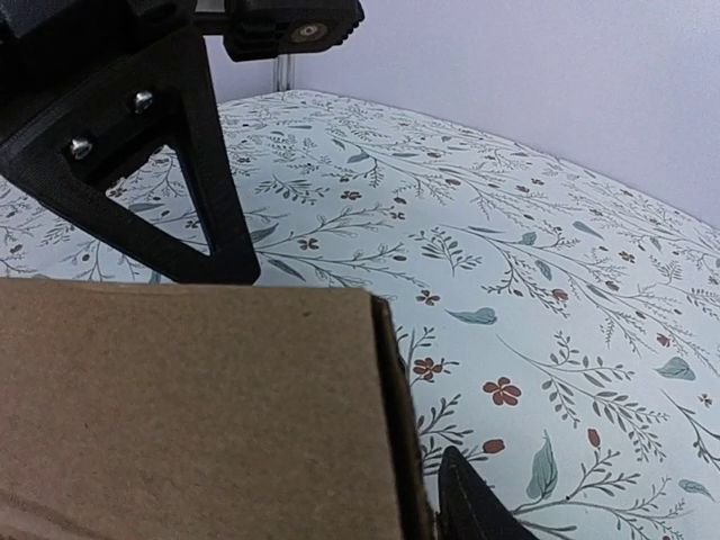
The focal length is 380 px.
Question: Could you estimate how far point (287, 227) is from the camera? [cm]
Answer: The camera is 25.5 cm from point (287, 227).

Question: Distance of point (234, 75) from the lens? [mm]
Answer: About 624 mm from the camera.

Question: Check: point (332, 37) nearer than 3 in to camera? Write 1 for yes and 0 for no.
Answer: 0

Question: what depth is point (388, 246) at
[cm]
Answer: Point (388, 246) sits about 24.5 cm away.

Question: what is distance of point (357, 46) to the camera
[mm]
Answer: 591 mm from the camera.

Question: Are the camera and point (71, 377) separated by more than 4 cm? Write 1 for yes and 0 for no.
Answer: 1

